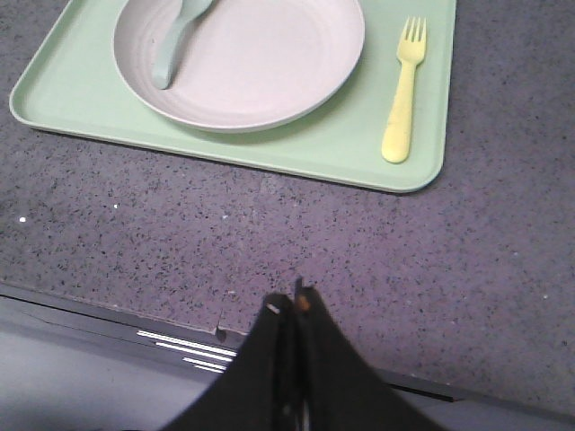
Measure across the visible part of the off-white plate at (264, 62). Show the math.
Actual span ≈ 20.2 cm
Opposite edges: (117, 65), (354, 65)
Span in the image = 354 - 117 = 237 px
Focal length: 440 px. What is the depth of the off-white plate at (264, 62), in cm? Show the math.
Depth = focal length × actual span / span in the image = 440 × 20.2 / 237 = 37.5 cm
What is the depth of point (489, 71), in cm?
40.4
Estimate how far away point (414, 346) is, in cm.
29.8
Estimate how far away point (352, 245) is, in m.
0.33
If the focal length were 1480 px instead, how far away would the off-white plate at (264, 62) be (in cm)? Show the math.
Depth = focal length × actual span / span in the image = 1480 × 20.2 / 237 = 126.1 cm
